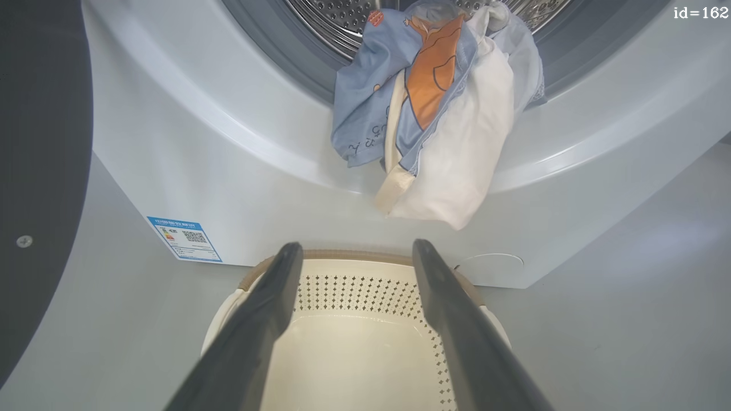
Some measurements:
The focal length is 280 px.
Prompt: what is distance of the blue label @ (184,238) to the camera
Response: The depth of the blue label @ (184,238) is 37.6 cm.

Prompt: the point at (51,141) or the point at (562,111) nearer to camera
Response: In this photo, of the point at (51,141) and the point at (562,111), the one closer to the camera is the point at (51,141).

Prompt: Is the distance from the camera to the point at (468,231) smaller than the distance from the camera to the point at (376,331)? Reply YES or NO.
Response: YES

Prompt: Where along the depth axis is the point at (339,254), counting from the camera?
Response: The point at (339,254) sits 35.2 cm from the camera.

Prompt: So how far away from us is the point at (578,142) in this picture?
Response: The depth at the point at (578,142) is 26.0 cm.

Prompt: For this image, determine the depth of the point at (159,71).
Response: The point at (159,71) sits 21.0 cm from the camera.

